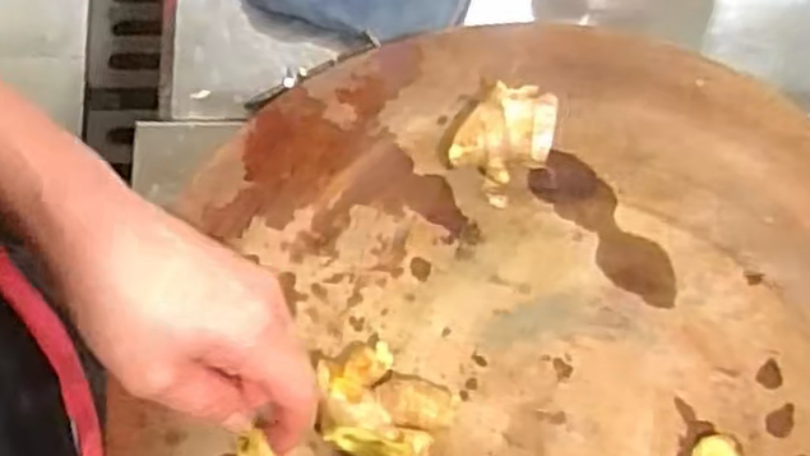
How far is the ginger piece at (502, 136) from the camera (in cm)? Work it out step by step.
Endpoints: (536, 86), (456, 168)
Actual span ≈ 5.8 cm
Span in pixels = √((536 − 456)² + (168 − 86)²) = 115 px
Focal length ≈ 900 px
Distance = focal length × actual span ÷ span in pixels = 900 × 5.8 ÷ 115 = 45.4 cm
